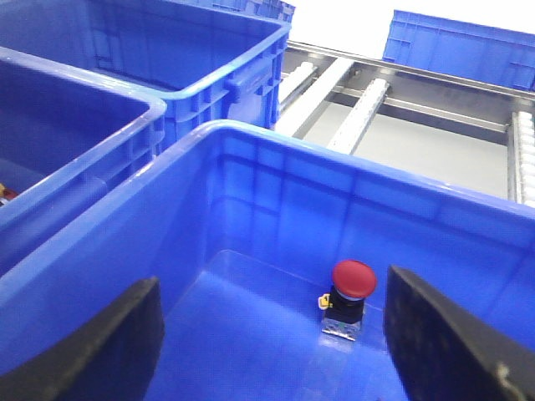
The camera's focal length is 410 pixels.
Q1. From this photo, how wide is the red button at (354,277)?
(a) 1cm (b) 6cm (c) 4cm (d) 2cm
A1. c

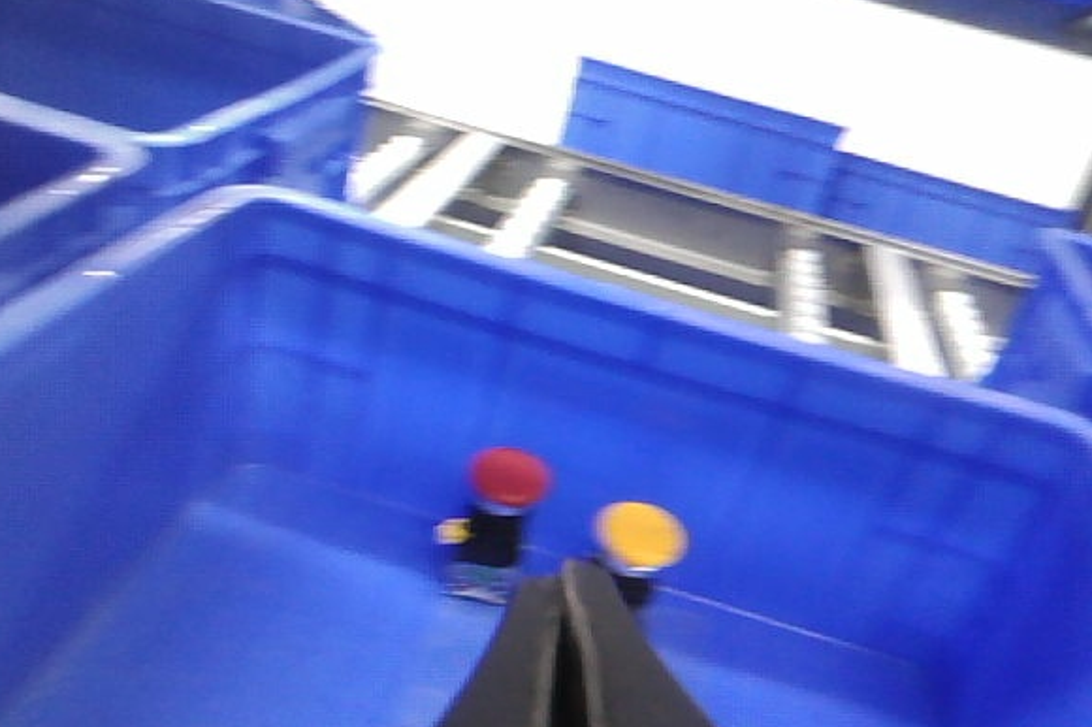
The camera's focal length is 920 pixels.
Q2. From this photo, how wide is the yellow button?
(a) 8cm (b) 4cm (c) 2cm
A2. b

